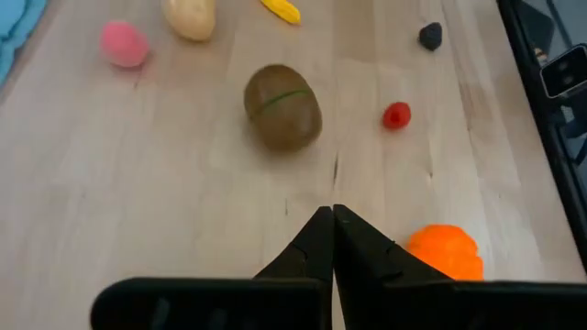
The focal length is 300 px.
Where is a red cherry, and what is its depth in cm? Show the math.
Pixel: (398, 113)
Edge pixels: (383, 115), (410, 115)
Size in pixels = 410 - 383 = 27 px
Real size ≈ 2.2 cm
Depth = focal length · real size / size in pixels = 300 · 2.2 / 27 = 24.4 cm
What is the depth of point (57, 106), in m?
0.204
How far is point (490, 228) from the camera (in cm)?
25.1
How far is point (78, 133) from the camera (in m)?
0.200
